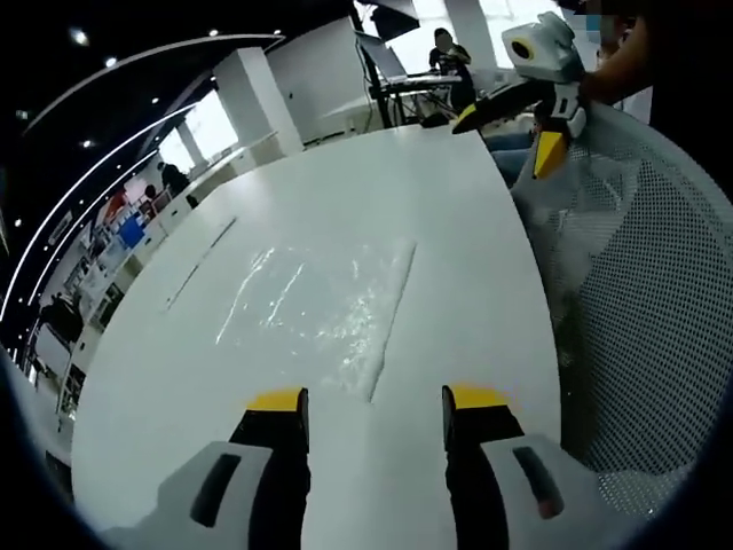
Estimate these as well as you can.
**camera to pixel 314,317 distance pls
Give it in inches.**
9.4 in.

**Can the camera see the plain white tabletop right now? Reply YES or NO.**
YES.

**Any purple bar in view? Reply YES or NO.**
NO.

